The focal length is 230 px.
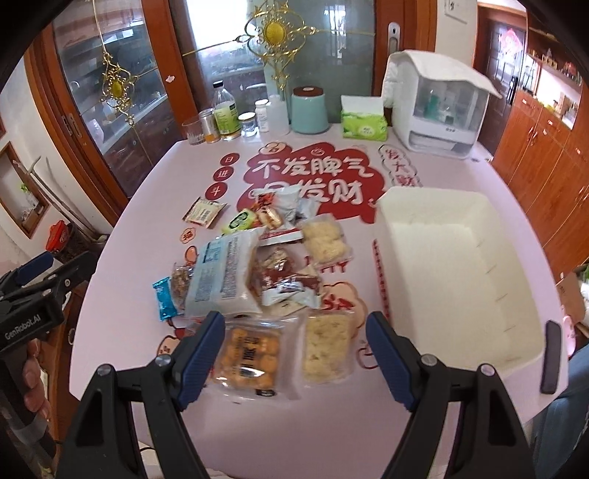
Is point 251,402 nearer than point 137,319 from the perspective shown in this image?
Yes

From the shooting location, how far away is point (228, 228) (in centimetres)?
39.3

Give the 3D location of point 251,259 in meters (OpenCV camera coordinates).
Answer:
(-0.062, 0.009, 0.316)

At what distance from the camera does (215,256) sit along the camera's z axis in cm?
33.2

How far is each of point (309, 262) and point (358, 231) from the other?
4.24 inches

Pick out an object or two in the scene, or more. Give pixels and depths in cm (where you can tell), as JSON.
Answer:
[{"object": "green tissue pack", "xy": [364, 123], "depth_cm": 52.8}, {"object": "dark phone", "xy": [550, 357]}, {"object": "pink table", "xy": [122, 265], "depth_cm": 39.1}, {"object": "white bin", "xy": [452, 268], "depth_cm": 32.5}, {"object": "white dispenser box", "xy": [437, 110], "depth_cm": 41.2}, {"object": "teal canister", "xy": [309, 110], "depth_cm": 53.3}]

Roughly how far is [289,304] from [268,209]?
14.9cm

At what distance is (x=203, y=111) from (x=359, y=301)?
27.38 inches

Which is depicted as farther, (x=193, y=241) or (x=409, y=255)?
(x=193, y=241)

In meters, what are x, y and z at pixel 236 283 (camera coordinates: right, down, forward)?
(-0.078, 0.039, 0.290)

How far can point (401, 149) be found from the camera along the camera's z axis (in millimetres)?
536

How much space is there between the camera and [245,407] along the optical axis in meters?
0.244

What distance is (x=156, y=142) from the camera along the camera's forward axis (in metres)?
1.429

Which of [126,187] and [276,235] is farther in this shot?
[126,187]

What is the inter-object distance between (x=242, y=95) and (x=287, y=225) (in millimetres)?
538

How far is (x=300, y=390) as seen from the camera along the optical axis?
0.254 metres

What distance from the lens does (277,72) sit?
52.5 centimetres

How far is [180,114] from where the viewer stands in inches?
23.60
